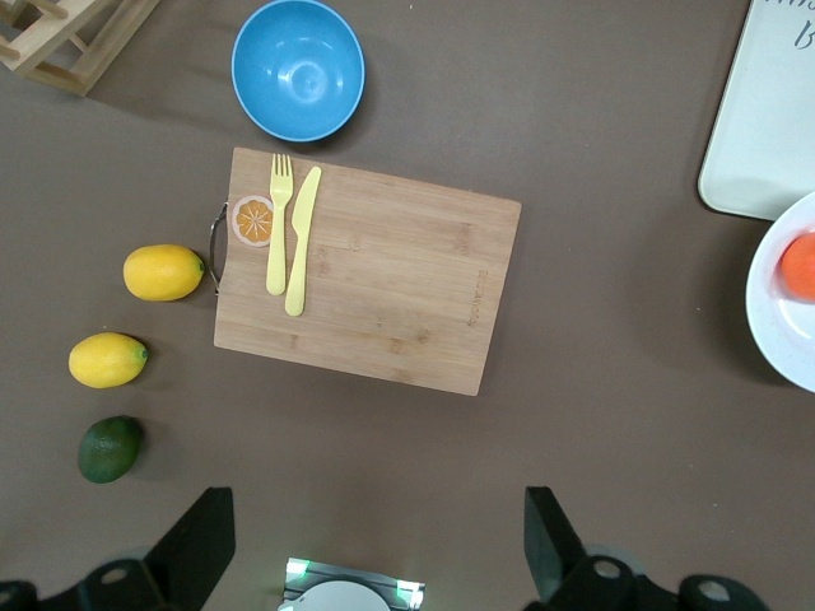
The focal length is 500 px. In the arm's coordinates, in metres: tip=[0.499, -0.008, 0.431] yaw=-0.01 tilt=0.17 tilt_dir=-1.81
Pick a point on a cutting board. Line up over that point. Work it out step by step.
Cutting board: at (409, 255)
Spot straight below the gripper: (416, 272)
Offset right in the picture ≈ -0.007 m
Offset up in the picture ≈ 0.020 m
Picture right, in the arm's axes = (cos(yaw), sin(yaw)) = (cos(-0.01), sin(-0.01)) = (1.000, -0.010)
Picture up, in the arm's axes = (-sin(yaw), cos(yaw)) = (0.010, 1.000)
Move = offset right × picture right + offset up × picture up = -0.007 × (1.000, -0.010) + 0.020 × (0.010, 1.000) = (-0.007, 0.020) m
Target = tip + move = (0.499, -0.008) + (-0.007, 0.020) = (0.492, 0.012) m
Length of the move = √((-0.007)² + 0.020²) = 0.021 m
Lined up before moving (within 0.02 m)? 0.021 ≥ 0.02, so no
